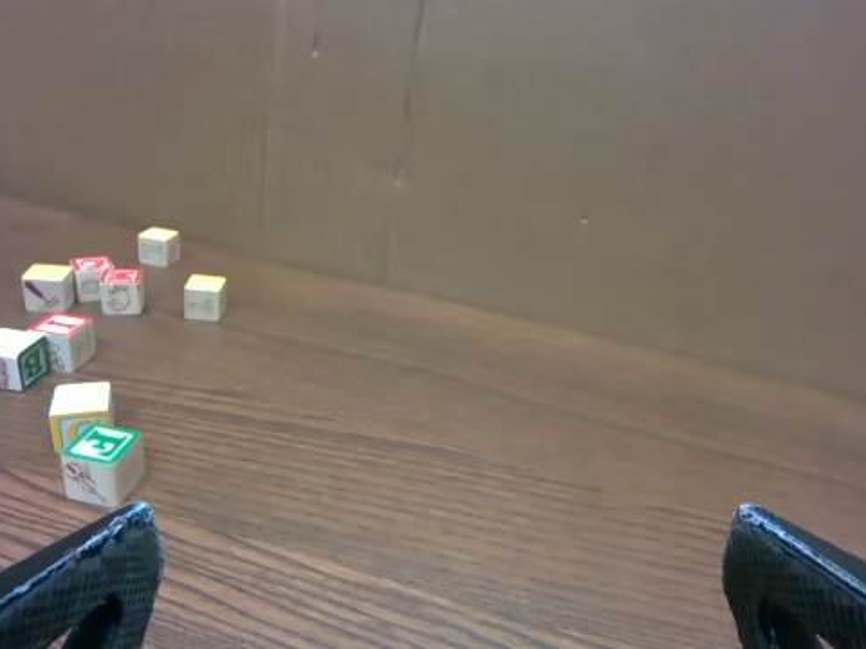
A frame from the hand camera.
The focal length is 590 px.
Prompt: Which way, right or left, should a helper shove the green-faced cube located at [103, 449], as seen by the camera, so the gap between it and the gripper shrinks?
Response: right

Prompt: Left or right: which direction should I push the green-faced cube located at [103, 449] to widen its gap from the photo's centre line?
Response: left

Prompt: Sharing only one half of the picture, right or left, which half would mostly show the red-bordered white cube located at [65, 338]?
Response: left

Prompt: Which side of the red-bordered white cube located at [65, 338] is its far side from the gripper, right or left, as the camera sees it?
Response: left

